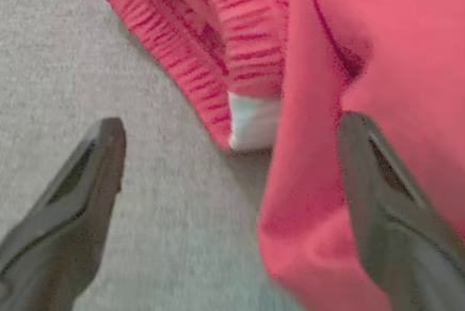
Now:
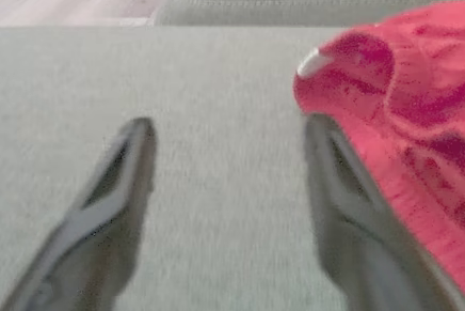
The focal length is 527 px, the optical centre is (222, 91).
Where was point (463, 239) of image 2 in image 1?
[206, 60]
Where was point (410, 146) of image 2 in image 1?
out of view
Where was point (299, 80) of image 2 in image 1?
out of view
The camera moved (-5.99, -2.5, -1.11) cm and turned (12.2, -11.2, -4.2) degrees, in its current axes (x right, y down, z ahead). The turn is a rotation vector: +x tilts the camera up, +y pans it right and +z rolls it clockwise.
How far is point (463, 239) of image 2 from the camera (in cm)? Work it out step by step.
Same point in image 1: (206, 60)
Lens distortion: small
With the camera's turn undone = (206, 60) rotated by (-12.2, 11.2, 4.2) degrees = (309, 176)
Parallax in x = 309 - 463 = -154 px
Pixels from centre = 309 - 222 = 87 px
Depth = (focal length * move right - pixels from centre * move ahead) / parallax = (527 * (-5.99) - 87 * (-1.11)) / (-154) = (-3156.73 - (-96.57)) / (-154) = -3060.16 / (-154) = 19.9 cm
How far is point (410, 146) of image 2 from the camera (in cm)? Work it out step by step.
Same point in image 1: out of view, so can't triangulate
Estimated depth ≈ 20.7 cm
